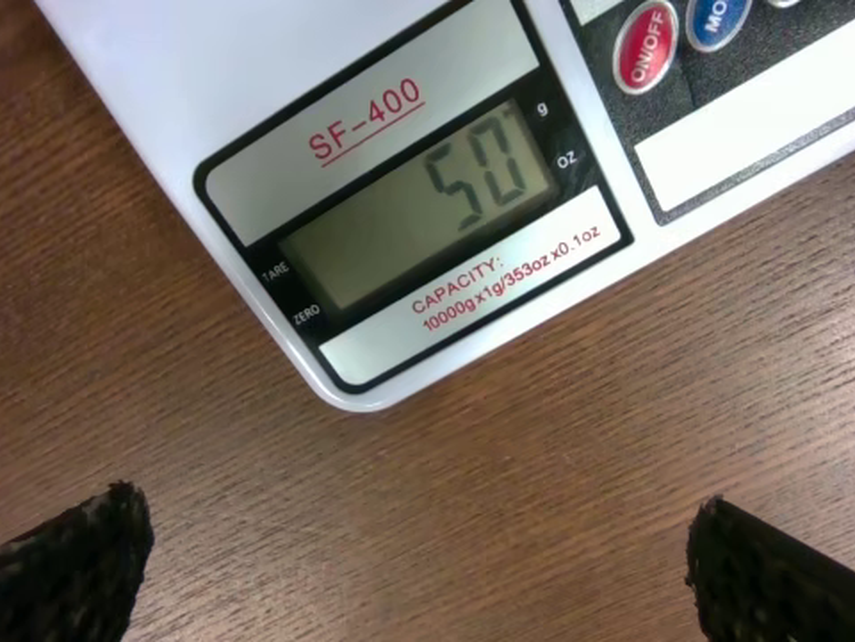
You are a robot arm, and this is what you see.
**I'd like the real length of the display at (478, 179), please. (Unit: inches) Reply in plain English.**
The physical length of the display at (478, 179) comes to roughly 2.0 in.

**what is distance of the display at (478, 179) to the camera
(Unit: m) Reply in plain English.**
The display at (478, 179) lies at roughly 0.110 m from the camera.

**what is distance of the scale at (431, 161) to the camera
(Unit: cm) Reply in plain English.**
From the viewpoint of this photo, the scale at (431, 161) is 10.9 cm away.

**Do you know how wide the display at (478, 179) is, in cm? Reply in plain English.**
In reality, the display at (478, 179) is 1.8 cm wide.

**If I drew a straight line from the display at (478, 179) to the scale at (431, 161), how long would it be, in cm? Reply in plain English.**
The vector from the display at (478, 179) to the scale at (431, 161) has a length of 0.9 cm.

